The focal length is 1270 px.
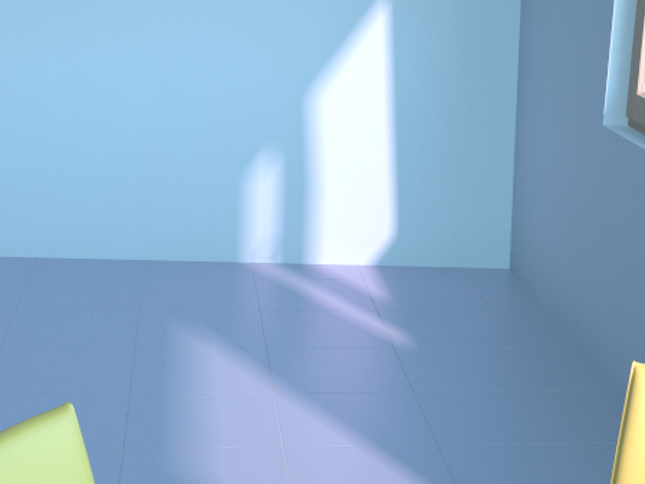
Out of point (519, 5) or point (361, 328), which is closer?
point (361, 328)

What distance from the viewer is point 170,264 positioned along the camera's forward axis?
4647 mm

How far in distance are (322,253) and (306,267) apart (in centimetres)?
9

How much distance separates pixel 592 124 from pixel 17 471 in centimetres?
265

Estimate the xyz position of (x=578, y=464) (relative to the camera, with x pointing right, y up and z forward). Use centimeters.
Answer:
(63, -55, 313)

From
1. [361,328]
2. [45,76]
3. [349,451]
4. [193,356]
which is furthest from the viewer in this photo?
[45,76]

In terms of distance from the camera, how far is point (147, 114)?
14.9 feet

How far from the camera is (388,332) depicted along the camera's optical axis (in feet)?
13.2

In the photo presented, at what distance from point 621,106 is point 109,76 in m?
1.83

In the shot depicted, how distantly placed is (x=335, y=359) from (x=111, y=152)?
1.32m

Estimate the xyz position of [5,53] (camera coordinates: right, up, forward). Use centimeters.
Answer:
(-111, 66, 447)

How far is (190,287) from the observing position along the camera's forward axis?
173 inches

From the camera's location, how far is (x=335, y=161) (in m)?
4.65

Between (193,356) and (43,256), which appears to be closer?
(193,356)

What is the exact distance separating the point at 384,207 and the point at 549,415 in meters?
1.45

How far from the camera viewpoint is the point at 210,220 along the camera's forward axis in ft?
15.3

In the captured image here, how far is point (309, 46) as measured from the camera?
4.58 meters

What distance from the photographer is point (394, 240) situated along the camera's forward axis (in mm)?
4719

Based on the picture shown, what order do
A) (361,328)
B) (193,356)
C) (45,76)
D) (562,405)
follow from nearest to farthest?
(562,405) < (193,356) < (361,328) < (45,76)

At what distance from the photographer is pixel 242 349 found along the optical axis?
151 inches

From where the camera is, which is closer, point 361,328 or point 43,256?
point 361,328

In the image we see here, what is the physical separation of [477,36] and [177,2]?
1094 mm

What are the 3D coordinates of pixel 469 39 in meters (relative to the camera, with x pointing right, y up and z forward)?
(0.54, 0.74, 4.64)
